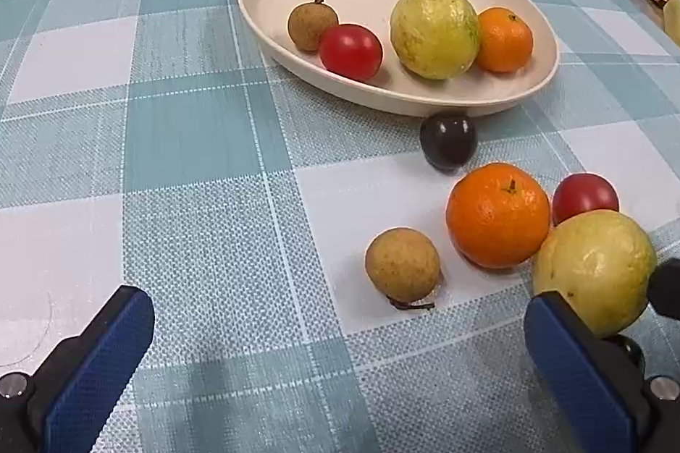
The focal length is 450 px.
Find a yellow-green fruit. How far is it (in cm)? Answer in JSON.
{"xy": [432, 20], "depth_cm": 24.6}
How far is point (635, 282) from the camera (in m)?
0.135
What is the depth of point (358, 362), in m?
0.165
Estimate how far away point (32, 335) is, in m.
0.146
